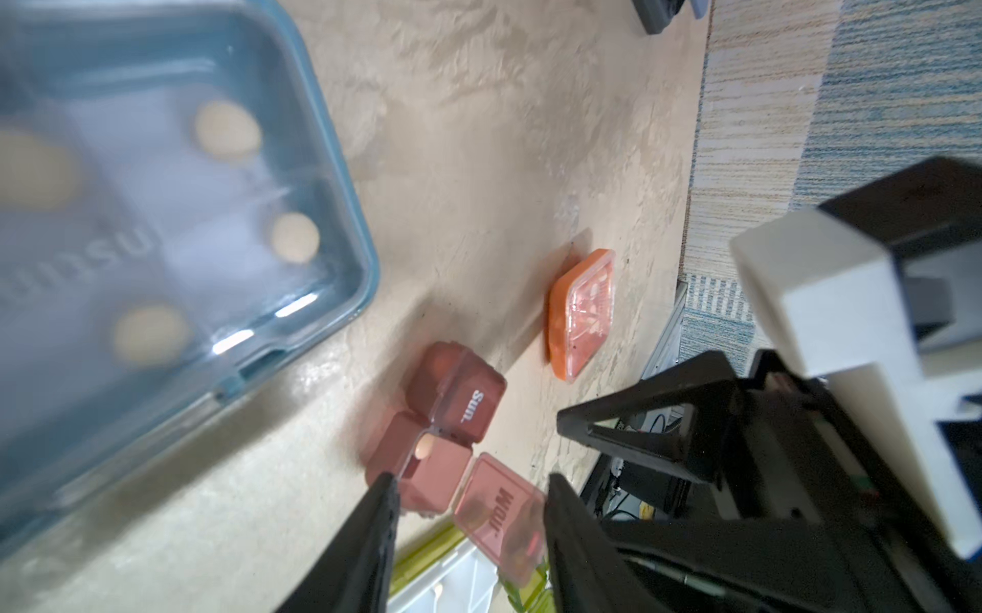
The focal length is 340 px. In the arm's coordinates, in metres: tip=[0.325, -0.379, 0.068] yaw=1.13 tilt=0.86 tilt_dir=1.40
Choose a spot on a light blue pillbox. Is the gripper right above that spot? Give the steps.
Light blue pillbox: at (159, 212)
Where the gripper would land: (405, 441)
Offset right in the picture ≈ -0.048 m
Offset up in the picture ≈ 0.072 m
Picture right, in the arm's axes = (cos(yaw), sin(yaw)) = (cos(1.13), sin(1.13)) = (0.427, 0.904)
Picture up, in the arm's axes = (-sin(yaw), cos(yaw)) = (-0.904, 0.427)
Move = offset right × picture right + offset up × picture up = -0.048 × (0.427, 0.904) + 0.072 × (-0.904, 0.427) = (-0.086, -0.013) m
Target = tip + move = (0.325, -0.379) + (-0.086, -0.013) = (0.239, -0.392) m
Distance to move = √((-0.086)² + (-0.013)²) = 0.087 m
Lined up (within 0.02 m)? 0.087 ≥ 0.02, so no
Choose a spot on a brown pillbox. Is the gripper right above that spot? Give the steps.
Brown pillbox: at (451, 404)
Where the gripper would land: (405, 441)
Offset right in the picture ≈ 0.018 m
Offset up in the picture ≈ 0.006 m
Picture right, in the arm's axes = (cos(yaw), sin(yaw)) = (cos(1.13), sin(1.13)) = (0.427, 0.904)
Picture up, in the arm's axes = (-sin(yaw), cos(yaw)) = (-0.904, 0.427)
Move = offset right × picture right + offset up × picture up = 0.018 × (0.427, 0.904) + 0.006 × (-0.904, 0.427) = (0.002, 0.019) m
Target = tip + move = (0.325, -0.379) + (0.002, 0.019) = (0.327, -0.360) m
Distance to move = √(0.002² + 0.019²) = 0.019 m
Lined up (within 0.02 m)? 0.019 < 0.02, so yes
